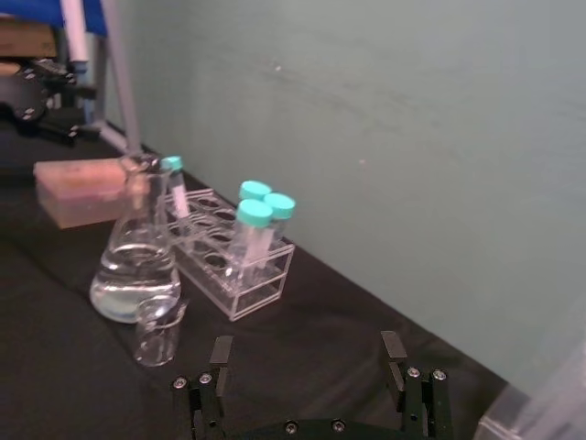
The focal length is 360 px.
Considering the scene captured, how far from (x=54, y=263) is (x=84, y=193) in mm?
99

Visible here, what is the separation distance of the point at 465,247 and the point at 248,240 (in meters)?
0.56

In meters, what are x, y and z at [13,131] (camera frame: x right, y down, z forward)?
(-0.505, -0.162, 0.648)

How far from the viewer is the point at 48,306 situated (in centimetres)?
33.4

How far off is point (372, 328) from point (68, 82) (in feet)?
1.56

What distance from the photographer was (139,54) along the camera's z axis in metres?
1.33

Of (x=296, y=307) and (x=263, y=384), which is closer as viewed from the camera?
(x=263, y=384)

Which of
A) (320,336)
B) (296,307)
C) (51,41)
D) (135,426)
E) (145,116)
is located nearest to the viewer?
(135,426)

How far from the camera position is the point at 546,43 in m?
0.59

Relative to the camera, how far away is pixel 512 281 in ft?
2.33

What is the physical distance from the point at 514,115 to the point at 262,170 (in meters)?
0.65

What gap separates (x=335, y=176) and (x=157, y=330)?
0.69 meters

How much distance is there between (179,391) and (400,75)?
77.8 cm

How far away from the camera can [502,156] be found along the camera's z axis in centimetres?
66.9

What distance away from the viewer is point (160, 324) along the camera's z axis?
0.948 feet

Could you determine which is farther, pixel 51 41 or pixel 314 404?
pixel 51 41

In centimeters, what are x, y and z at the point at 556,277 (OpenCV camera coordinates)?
(48.9, 10.4, 66.0)

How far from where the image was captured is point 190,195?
46.6 cm

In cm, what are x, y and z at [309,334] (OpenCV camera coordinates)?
(1.9, 12.5, 39.8)

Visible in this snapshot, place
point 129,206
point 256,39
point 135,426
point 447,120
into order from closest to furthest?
point 135,426, point 129,206, point 447,120, point 256,39

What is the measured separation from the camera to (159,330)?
29.1 centimetres

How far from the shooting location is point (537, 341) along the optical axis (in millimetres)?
708

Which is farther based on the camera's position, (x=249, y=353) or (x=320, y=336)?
(x=320, y=336)
